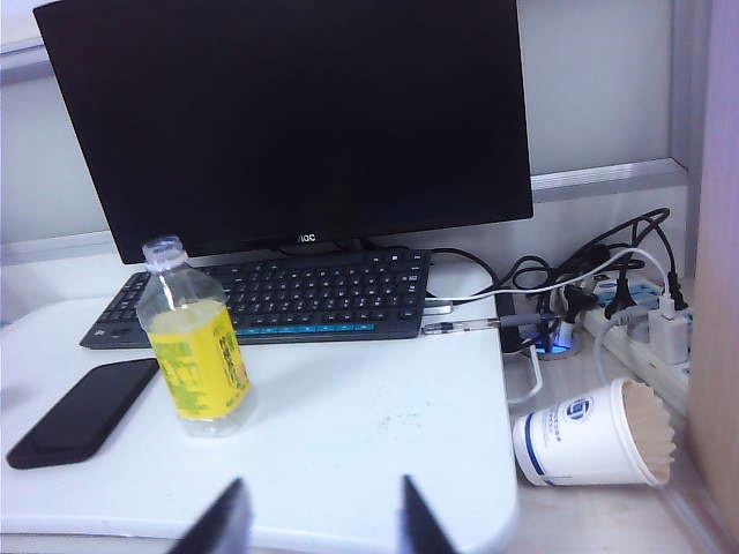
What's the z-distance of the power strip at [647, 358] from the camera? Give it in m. 0.496 m.
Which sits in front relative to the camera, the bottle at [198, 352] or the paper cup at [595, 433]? The paper cup.
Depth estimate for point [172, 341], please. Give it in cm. 41.9 cm.
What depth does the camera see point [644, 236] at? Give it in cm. 61.6 cm.
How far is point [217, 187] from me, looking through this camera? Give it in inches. 25.6 in.
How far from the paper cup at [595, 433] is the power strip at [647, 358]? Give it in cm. 17.2 cm.
